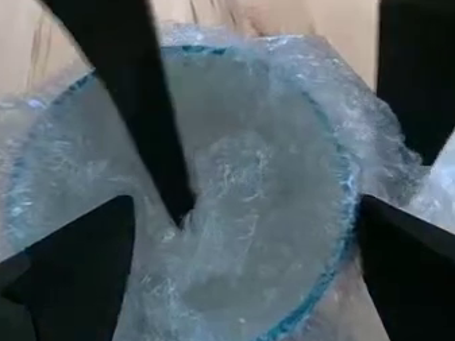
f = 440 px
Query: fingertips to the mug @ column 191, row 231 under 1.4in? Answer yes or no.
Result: Yes
